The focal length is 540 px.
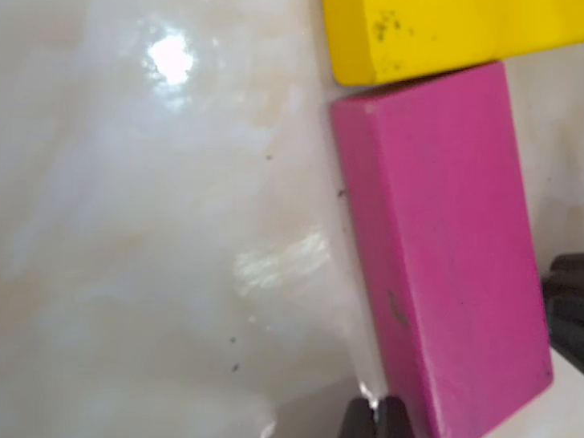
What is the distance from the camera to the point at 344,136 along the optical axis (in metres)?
0.089

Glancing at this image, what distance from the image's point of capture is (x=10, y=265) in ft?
0.264

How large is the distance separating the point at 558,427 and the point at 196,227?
0.317 feet

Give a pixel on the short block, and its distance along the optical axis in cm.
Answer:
(440, 263), 8.8 cm

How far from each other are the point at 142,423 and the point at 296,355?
25 mm

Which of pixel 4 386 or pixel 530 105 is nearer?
pixel 4 386

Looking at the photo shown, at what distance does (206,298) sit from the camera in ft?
0.298

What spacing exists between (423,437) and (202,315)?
0.043 m

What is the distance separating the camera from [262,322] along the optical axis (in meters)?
0.095

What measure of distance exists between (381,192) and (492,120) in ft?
0.077

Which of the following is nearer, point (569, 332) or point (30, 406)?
point (30, 406)

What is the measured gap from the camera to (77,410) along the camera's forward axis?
0.286 feet

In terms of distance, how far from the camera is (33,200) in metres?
0.080

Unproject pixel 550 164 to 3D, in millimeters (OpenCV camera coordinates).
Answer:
(58, -11, 112)

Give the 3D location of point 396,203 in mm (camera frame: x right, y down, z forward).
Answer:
(17, -3, 83)

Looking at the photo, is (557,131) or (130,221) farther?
(557,131)

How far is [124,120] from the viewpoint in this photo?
0.267ft

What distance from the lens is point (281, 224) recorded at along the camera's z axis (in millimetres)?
93
